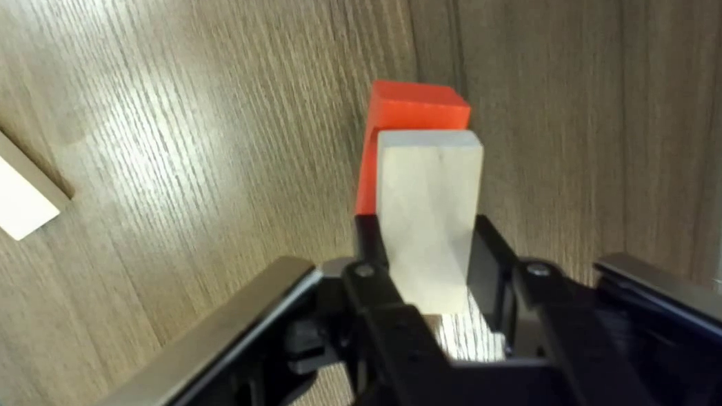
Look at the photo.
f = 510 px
Measured from the camera, is the pale top block near (428,204) farther than the spot at (187,111)?
1. No
2. Yes
Answer: 1.
Give me the range from the camera to the spot at (122,401).
1. 8.2 centimeters
2. 17.7 centimeters
Answer: 1.
Which one is more distant from the lens: the spot at (487,92) or the spot at (639,394)?
1. the spot at (487,92)
2. the spot at (639,394)
Answer: 1.
How far back from the lens is the spot at (661,217)?
1. 63.8 centimeters
2. 30.5 centimeters
3. 92.2 centimeters
4. 44.1 centimeters
Answer: 2.
How far from the camera would you say the spot at (683,344) is?
1. 11.0 centimeters
2. 23.2 centimeters
3. 7.6 centimeters
4. 16.0 centimeters
Answer: 1.
Work out how far the spot at (48,36) is from the camera's viewpoint.
1. 10.4 centimeters
2. 45.5 centimeters
3. 21.8 centimeters
4. 95.0 centimeters
Answer: 3.
I need the actual distance from the pale top block near (428,204) to the spot at (122,401), not the on-screen one.
1. 2.9 centimeters
2. 4.4 centimeters
3. 10.1 centimeters
4. 6.7 centimeters
Answer: 3.
distance the spot at (48,36) and the spot at (661,217)
1. 33.7 centimeters
2. 72.7 centimeters
Answer: 1.
